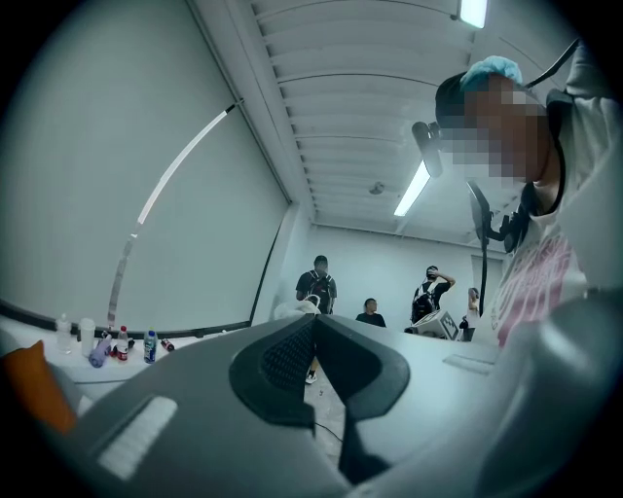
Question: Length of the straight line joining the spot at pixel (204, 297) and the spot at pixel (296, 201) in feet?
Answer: Estimated: 7.1 ft.

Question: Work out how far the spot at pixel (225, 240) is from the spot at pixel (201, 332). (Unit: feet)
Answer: It's about 3.1 ft.

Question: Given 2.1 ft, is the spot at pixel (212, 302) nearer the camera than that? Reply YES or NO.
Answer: NO

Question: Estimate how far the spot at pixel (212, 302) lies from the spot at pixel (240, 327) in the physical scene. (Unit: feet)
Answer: I'd say 2.7 ft.

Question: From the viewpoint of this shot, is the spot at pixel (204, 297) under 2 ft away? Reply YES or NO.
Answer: NO

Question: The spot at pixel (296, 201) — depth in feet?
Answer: Close to 8.9 ft.

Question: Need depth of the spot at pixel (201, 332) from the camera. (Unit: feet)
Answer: It's roughly 3.6 ft from the lens.

